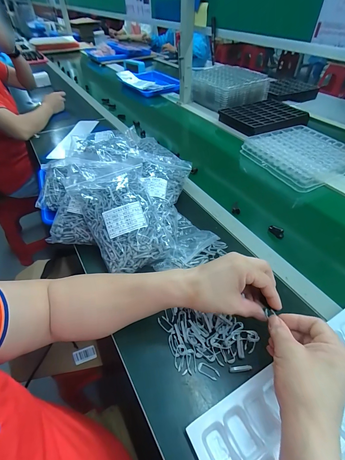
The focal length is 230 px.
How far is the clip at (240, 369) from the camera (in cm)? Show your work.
Opposite edges: (228, 370), (252, 367)
Actual size: about 3.3 cm
Size in pixels = sqrt((252 - 228)^2 + (370 - 367)^2) = 24 px
Distance from the camera = focal length * actual size / size in pixels = 230 * 3.3 / 24 = 31.6 cm
